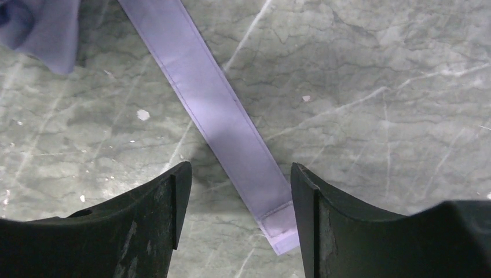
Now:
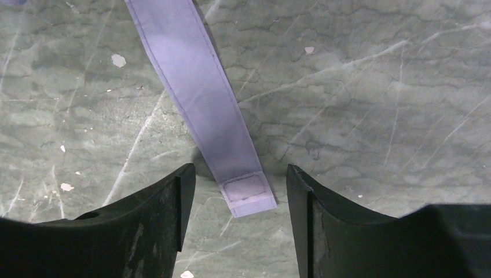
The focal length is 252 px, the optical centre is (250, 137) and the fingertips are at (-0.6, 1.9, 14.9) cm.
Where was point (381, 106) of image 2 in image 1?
[374, 143]
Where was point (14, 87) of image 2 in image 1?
[47, 142]
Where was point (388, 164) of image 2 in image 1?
[389, 196]
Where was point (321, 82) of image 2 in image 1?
[319, 124]
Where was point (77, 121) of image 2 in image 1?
[100, 171]
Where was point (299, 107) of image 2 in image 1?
[302, 147]
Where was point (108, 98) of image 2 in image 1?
[131, 148]
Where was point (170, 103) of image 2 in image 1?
[187, 150]
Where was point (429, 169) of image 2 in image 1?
[429, 199]
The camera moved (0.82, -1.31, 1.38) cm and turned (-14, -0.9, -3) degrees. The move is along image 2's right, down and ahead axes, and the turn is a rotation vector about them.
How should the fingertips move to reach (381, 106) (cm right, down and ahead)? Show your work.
Same point in image 1: (374, 143)
Lens distortion: small
Corrected for the turn = (374, 143) rotated by (14, 0.9, 3) degrees = (383, 87)
Shift in y = 87 − 106 = -19 px
Pixels from centre = 87 − 137 = -50 px
Depth = (focal length × move down − pixels from centre × move ahead) ÷ shift = (252 × (-1.31) − (-50) × 1.38) ÷ (-19) = (-330.12 − (-69)) ÷ (-19) = -261.12 ÷ (-19) = 13.7 cm
Right of the camera = (x − centre x) × depth ÷ focal length = (381 − 250) × 13.7 ÷ 252 = 7.1 cm
Down from the camera = (y − centre y) × depth ÷ focal length = (106 − 137) × 13.7 ÷ 252 = -1.7 cm
Offset = (right, down, depth) − fingertips = (7.1, -1.7, 13.7) − (-0.6, 1.9, 14.9) = (7.7, -3.6, -1.2) cm
Is that point where the fingertips would close? no
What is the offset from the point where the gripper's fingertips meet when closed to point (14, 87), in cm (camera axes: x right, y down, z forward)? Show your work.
Same point in image 1: (47, 142)
Lens distortion: small
Corrected for the turn = (47, 142) rotated by (14, 0.9, 3) degrees = (49, 69)
Shift in x = 49 − 14 = 35 px
Pixels from centre = 49 − 250 = -201 px
Depth = (focal length × move right − pixels from centre × move ahead) ÷ shift = (252 × 0.82 − (-201) × 1.38) ÷ 35 = (206.64 − (-277.38)) ÷ 35 = 484.02 ÷ 35 = 13.8 cm
Right of the camera ≈ -13.1 cm
Down from the camera ≈ -2.8 cm
Offset = (right, down, depth) − fingertips = (-13.1, -2.8, 13.8) − (-0.6, 1.9, 14.9) = (-12.5, -4.7, -1.1) cm
Is that point where the fingertips would close? no
